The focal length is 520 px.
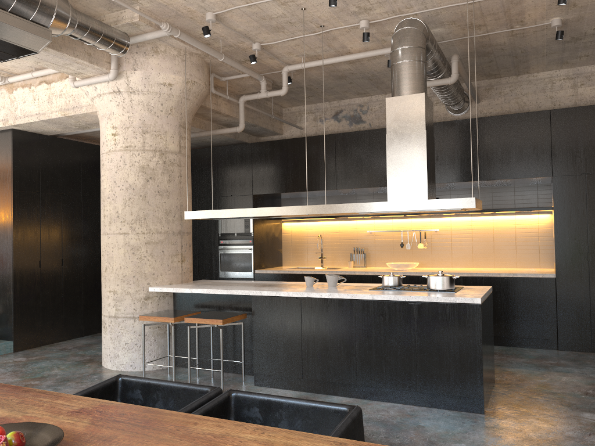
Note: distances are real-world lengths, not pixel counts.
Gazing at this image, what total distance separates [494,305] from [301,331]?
10.3ft

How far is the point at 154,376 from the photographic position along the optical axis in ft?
18.3

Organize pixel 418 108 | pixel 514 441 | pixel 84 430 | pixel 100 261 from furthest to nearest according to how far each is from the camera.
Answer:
pixel 100 261, pixel 418 108, pixel 514 441, pixel 84 430

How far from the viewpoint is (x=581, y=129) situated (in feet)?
20.8

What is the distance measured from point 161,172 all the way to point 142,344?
1.95 meters

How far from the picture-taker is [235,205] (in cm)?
850

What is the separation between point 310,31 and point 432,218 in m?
3.68

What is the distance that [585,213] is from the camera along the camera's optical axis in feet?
20.7

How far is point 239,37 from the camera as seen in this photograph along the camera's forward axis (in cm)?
595

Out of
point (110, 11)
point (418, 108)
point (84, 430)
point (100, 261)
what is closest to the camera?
point (84, 430)

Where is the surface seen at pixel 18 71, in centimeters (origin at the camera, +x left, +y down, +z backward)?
(356, -194, -656)

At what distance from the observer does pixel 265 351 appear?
507 cm

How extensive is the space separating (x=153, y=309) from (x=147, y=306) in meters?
0.08

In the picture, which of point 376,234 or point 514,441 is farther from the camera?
point 376,234

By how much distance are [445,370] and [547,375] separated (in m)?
1.69

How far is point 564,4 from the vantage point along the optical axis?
15.5 feet

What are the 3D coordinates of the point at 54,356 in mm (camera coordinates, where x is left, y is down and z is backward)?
(3110, 1717, -6605)

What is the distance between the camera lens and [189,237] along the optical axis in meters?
6.29

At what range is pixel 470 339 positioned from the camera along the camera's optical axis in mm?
4242

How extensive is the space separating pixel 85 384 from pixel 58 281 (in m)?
2.72

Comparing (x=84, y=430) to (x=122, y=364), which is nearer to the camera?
(x=84, y=430)

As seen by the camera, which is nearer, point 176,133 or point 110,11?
point 110,11

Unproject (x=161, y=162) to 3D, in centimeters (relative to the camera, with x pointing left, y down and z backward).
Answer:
(158, -70, -596)
